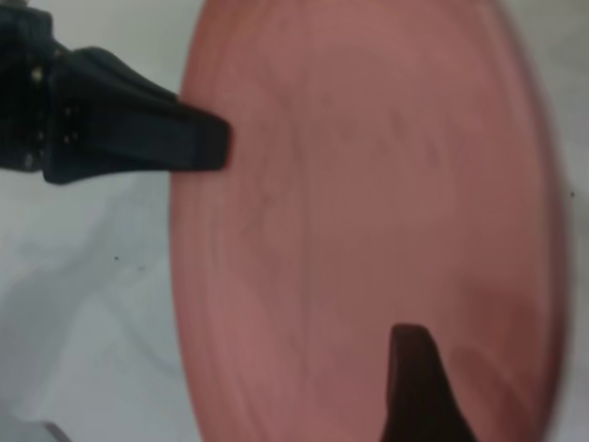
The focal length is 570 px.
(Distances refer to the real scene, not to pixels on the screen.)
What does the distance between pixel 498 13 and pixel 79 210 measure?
1.325ft

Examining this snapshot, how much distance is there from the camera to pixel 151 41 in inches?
22.56

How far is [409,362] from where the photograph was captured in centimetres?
10.5

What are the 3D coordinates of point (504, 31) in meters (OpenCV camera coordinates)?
(0.133, -0.120, 0.366)

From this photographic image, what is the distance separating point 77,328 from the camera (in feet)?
1.613

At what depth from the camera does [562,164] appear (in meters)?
0.316

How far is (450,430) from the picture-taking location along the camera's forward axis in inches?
3.37

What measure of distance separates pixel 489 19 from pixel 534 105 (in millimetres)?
73

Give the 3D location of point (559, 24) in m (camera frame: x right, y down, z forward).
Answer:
(0.159, -0.118, 0.347)

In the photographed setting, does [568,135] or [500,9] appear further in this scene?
[500,9]

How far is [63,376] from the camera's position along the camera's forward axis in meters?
0.479

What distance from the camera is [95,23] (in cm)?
64.7

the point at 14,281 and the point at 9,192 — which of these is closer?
the point at 14,281

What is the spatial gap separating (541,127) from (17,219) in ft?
1.707

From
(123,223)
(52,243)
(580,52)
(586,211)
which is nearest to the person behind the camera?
(586,211)

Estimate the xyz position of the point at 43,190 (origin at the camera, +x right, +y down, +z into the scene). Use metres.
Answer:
(-0.264, -0.032, 0.601)

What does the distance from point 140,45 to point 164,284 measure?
0.880 feet

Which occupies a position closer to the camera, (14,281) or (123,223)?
(123,223)

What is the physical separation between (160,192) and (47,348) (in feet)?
0.562

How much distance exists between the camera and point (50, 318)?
1.698 feet

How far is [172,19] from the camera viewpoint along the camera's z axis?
568 millimetres

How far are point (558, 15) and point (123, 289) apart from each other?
0.375m

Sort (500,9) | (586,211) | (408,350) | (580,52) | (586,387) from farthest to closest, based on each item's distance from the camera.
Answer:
(500,9) → (580,52) → (586,211) → (586,387) → (408,350)
